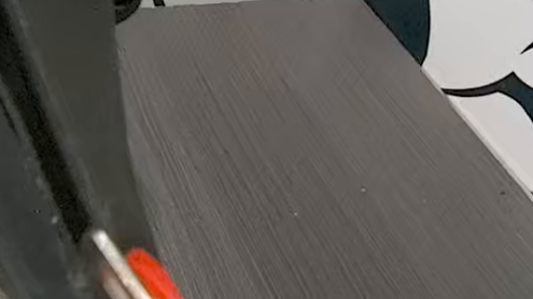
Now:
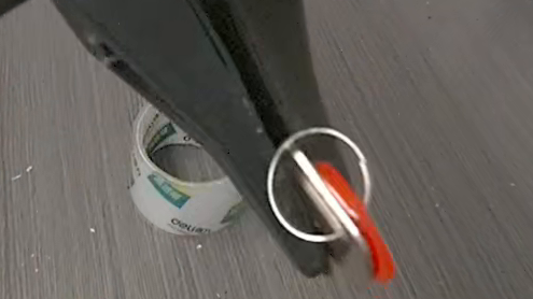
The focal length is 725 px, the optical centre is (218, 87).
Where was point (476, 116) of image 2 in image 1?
[330, 130]
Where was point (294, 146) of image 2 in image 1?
moved
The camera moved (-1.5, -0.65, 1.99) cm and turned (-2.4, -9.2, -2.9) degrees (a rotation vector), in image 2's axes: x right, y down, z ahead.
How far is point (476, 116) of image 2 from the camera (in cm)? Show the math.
Match in image 1: (330, 130)
Lens distortion: small
Without the rotation = (330, 130) rotated by (2.4, 9.2, 2.9) degrees = (451, 109)
Parallax in x = 451 - 476 = -25 px
Pixels from centre = 451 - 218 = 233 px
Depth = (focal length * move right - pixels from centre * move ahead) / parallax = (725 * (-1.5) - 233 * 1.99) / (-25) = (-1087.5 - 463.67) / (-25) = -1551.17 / (-25) = 62.0 cm
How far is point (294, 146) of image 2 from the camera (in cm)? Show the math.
Match in image 1: it moved, so can't triangulate
Depth ~ 13.2 cm
